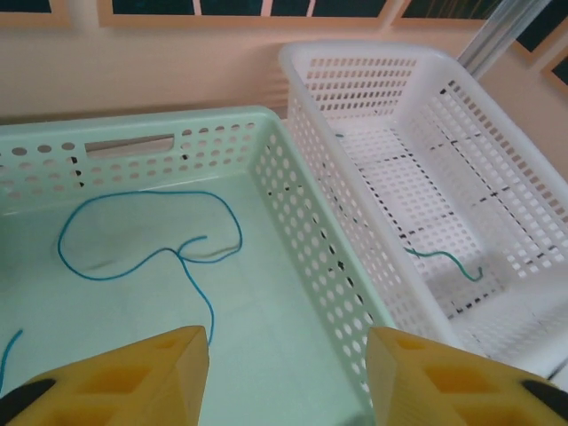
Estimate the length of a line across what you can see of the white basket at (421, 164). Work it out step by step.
Real span ~ 35.7 cm
Edge pixels: (363, 41), (547, 373)
Span in the image = sqrt((547 - 363)**2 + (373 - 41)**2) = 380 px
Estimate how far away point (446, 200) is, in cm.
45.7
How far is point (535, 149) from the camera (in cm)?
39.2
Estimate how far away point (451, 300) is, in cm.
37.5
